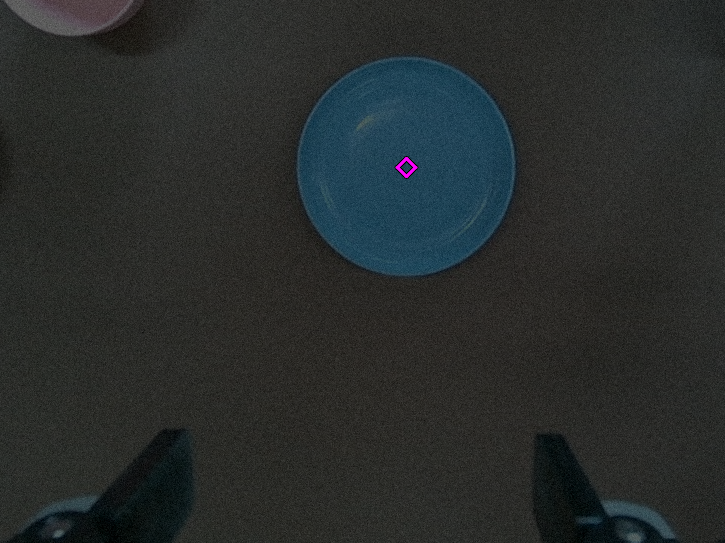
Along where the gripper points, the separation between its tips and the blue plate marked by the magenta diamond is 0.396m.
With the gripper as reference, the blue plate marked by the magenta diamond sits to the right.
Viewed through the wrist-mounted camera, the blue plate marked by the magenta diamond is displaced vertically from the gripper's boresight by 0.078m up.
